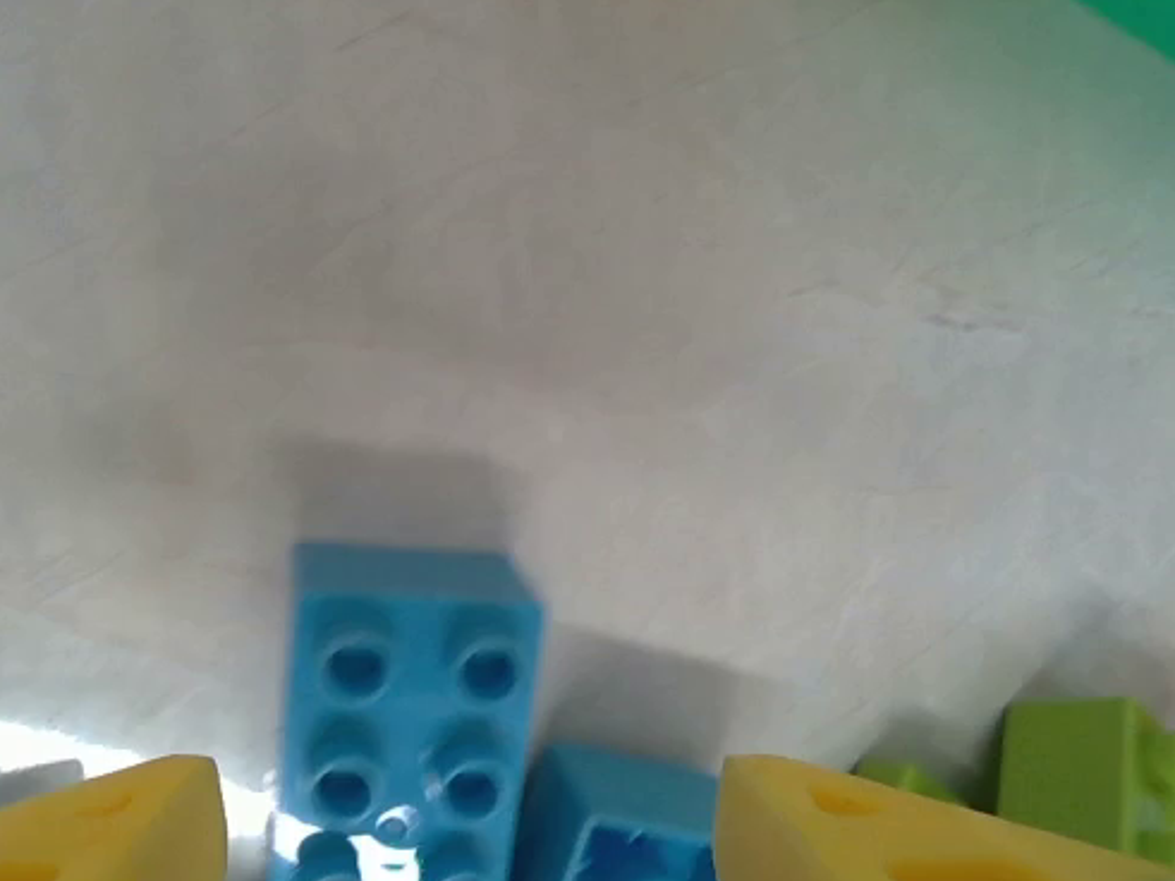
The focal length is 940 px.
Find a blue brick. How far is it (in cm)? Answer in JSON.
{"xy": [415, 661], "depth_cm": 11.6}
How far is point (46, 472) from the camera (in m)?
0.12
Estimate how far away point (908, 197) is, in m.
0.14
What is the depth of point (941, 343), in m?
0.14
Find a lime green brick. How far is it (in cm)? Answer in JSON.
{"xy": [1094, 772], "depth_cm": 14.1}
